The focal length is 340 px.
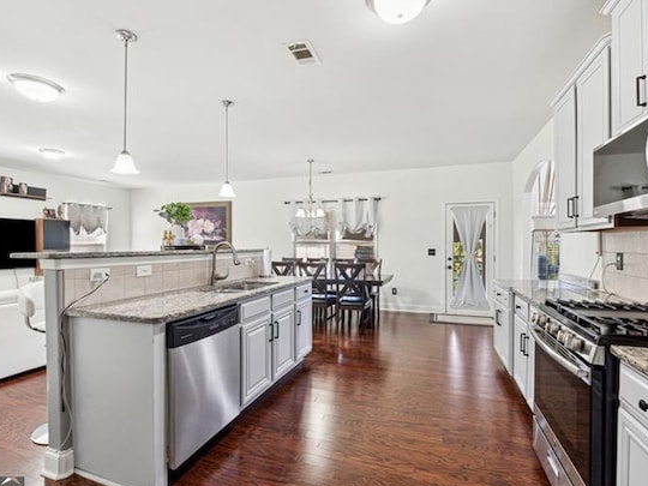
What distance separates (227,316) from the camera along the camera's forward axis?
7.14ft

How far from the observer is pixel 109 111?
3648 mm

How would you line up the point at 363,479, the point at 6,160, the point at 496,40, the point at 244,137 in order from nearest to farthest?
1. the point at 363,479
2. the point at 496,40
3. the point at 244,137
4. the point at 6,160

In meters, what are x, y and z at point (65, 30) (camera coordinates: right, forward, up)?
(-1.66, 2.28, 1.37)

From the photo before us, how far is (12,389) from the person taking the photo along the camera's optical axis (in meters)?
2.95

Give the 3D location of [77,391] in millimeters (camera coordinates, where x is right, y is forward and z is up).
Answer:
(-1315, 1872, -796)

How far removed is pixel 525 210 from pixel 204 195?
6.42 m

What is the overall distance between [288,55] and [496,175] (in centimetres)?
452

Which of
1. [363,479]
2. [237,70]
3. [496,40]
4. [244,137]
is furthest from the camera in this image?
[244,137]

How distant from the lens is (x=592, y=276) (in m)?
2.71

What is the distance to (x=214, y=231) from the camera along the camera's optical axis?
7791mm

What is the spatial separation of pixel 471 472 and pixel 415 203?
15.9 ft

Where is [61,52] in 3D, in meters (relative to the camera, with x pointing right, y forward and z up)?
(-1.87, 2.53, 1.36)

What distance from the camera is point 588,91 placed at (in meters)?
2.11

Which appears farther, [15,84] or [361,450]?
[15,84]

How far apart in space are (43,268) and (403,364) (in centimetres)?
303

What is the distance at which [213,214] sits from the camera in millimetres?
7796

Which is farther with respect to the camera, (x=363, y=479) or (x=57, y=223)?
(x=57, y=223)

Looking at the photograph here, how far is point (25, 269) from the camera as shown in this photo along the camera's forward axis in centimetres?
637

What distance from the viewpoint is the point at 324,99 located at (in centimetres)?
325

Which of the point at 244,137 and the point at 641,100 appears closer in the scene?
the point at 641,100

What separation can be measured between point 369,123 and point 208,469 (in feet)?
11.3

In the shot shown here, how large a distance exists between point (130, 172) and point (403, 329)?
3.87 meters
